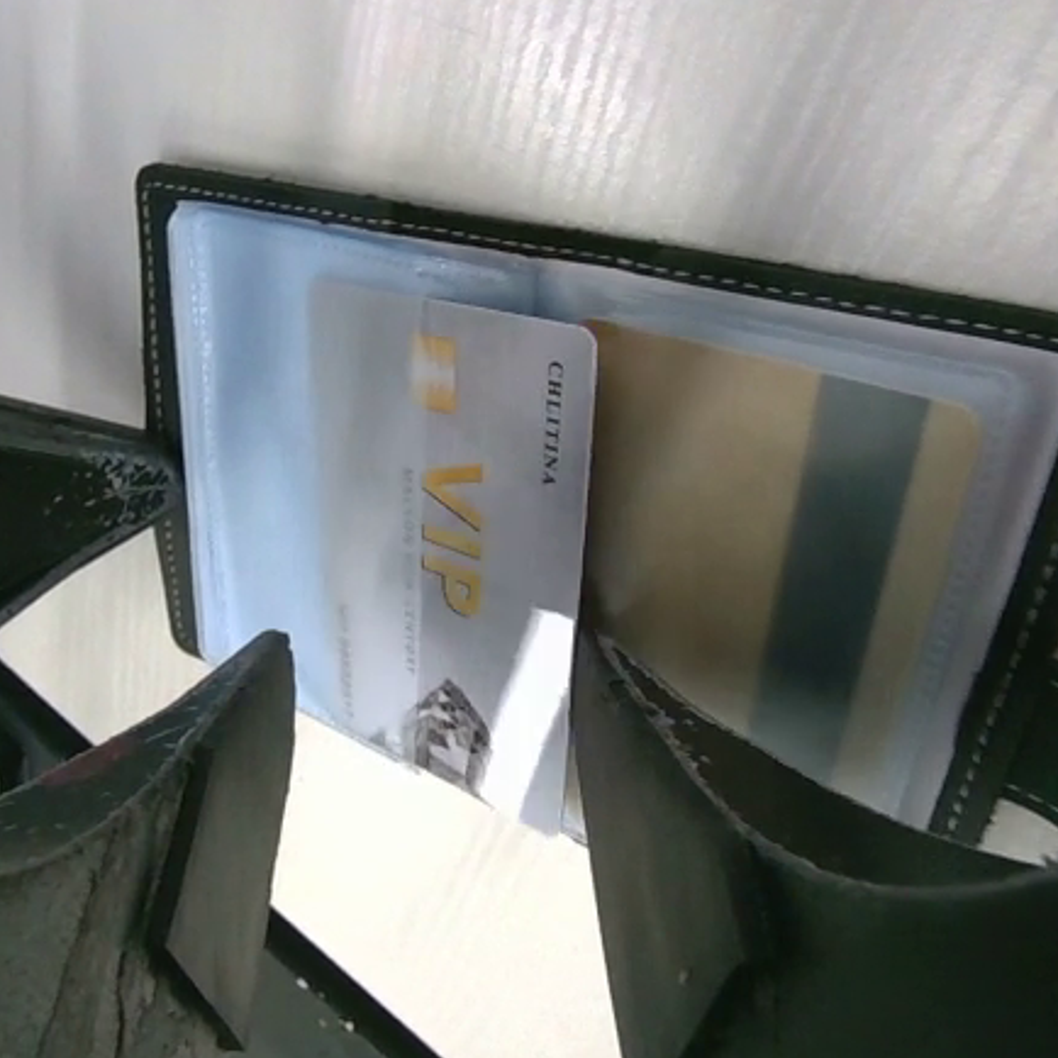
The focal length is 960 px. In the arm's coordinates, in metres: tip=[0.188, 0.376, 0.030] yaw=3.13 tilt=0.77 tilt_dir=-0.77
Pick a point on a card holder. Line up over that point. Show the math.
Card holder: pixel (1027, 401)
Going straight down, the gripper lands at: (480, 620)
Gap right in the image ≈ 0.070 m
Gap up in the image ≈ 0.048 m
Image right, in the arm's axes = (cos(yaw), sin(yaw)) = (cos(3.13), sin(3.13)) = (-1.000, 0.012)
Image up, in the arm's axes = (-sin(yaw), cos(yaw)) = (-0.012, -1.000)
Move = gap right × image right + gap up × image up = 0.070 × (-1.000, 0.012) + 0.048 × (-0.012, -1.000) = (-0.071, -0.047) m
New position = tip + move = (0.188, 0.376) + (-0.071, -0.047) = (0.117, 0.329) m
Length of the move = √((-0.071)² + (-0.047)²) = 0.085 m
Lined up before moving (within 0.02 m)? 0.085 ≥ 0.02, so no
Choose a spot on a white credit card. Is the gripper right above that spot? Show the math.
White credit card: pixel (452, 461)
Going straight down, the gripper lands at: (480, 620)
Gap right in the image ≈ -0.006 m
Gap up in the image ≈ 0.027 m
Image right, in the arm's axes = (cos(yaw), sin(yaw)) = (cos(3.13), sin(3.13)) = (-1.000, 0.012)
Image up, in the arm's axes = (-sin(yaw), cos(yaw)) = (-0.012, -1.000)
Move = gap right × image right + gap up × image up = -0.006 × (-1.000, 0.012) + 0.027 × (-0.012, -1.000) = (0.006, -0.027) m
New position = tip + move = (0.188, 0.376) + (0.006, -0.027) = (0.194, 0.349) m
Length of the move = √(0.006² + (-0.027)²) = 0.028 m
Lined up (within 0.02 m)? 0.028 ≥ 0.02, so no
